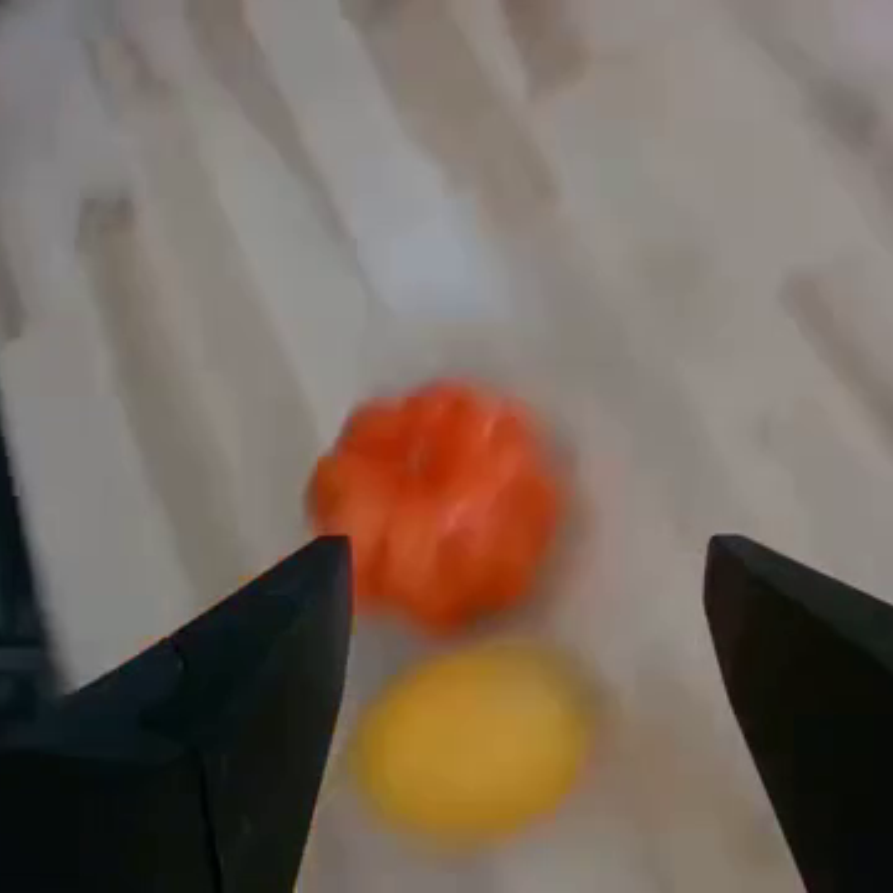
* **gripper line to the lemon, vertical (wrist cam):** down 9.6 centimetres
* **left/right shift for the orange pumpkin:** left 2.2 centimetres
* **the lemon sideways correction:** left 1.1 centimetres
